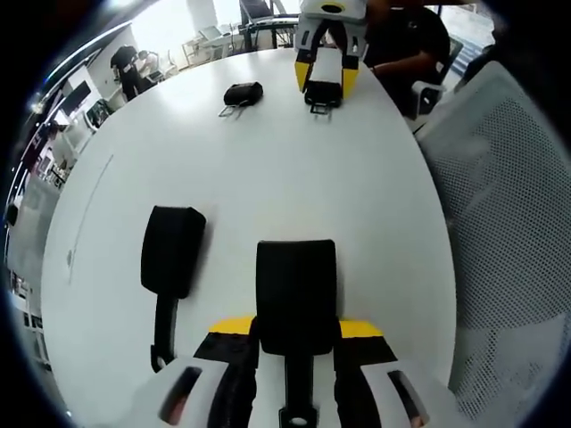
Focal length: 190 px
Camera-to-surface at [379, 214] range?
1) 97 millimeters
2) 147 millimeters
2)
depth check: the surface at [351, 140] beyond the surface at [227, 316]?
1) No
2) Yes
2)
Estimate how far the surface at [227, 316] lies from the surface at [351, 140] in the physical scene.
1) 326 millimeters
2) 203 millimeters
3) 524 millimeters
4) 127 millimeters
2)
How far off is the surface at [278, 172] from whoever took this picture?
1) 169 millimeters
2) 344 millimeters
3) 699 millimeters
1)
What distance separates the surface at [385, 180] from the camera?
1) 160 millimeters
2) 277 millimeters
1)
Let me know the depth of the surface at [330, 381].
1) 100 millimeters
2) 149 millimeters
1)
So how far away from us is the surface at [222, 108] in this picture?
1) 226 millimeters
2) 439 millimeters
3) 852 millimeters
1)
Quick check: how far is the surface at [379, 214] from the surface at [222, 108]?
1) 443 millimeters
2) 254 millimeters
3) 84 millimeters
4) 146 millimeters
2)
